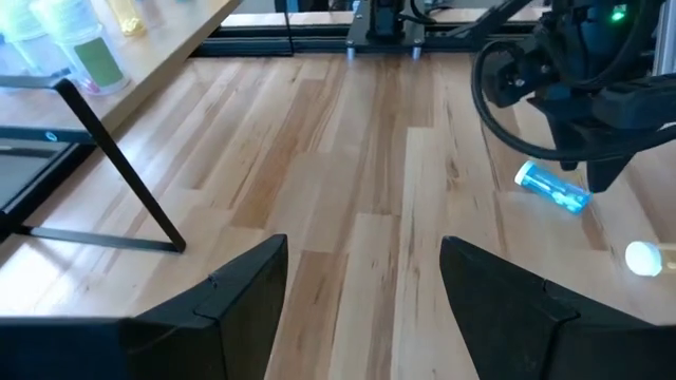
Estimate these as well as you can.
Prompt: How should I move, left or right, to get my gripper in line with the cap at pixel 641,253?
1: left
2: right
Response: 2

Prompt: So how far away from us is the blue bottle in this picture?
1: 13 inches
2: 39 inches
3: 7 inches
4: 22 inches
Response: 1

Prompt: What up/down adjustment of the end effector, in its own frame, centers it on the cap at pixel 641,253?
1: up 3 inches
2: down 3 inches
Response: 2

